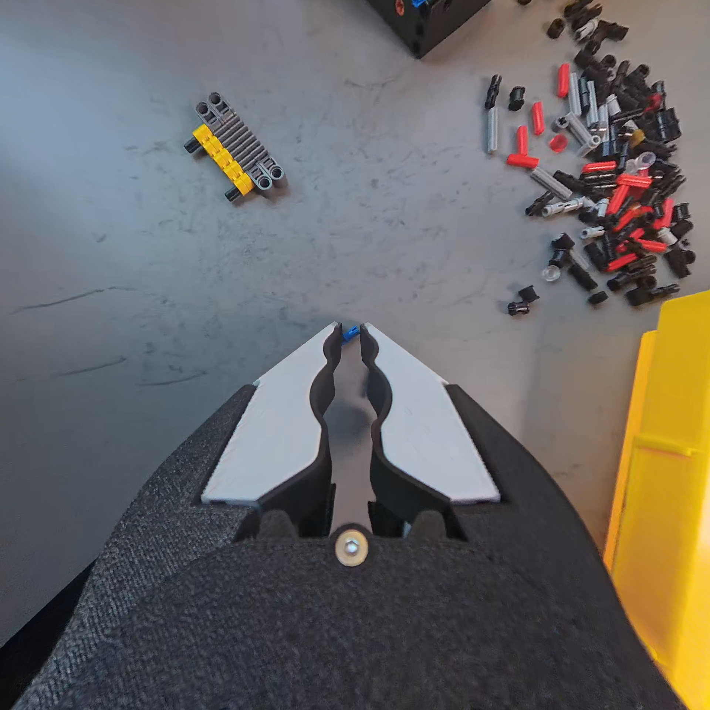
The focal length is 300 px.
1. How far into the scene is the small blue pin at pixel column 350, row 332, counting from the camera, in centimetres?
15 centimetres
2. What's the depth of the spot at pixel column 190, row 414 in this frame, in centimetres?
15 centimetres
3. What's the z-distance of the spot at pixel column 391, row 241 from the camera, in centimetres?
16 centimetres
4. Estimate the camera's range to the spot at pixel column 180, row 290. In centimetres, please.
15 centimetres
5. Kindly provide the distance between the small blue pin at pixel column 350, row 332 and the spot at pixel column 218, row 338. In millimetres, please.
68 millimetres
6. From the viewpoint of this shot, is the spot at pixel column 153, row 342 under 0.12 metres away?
nope
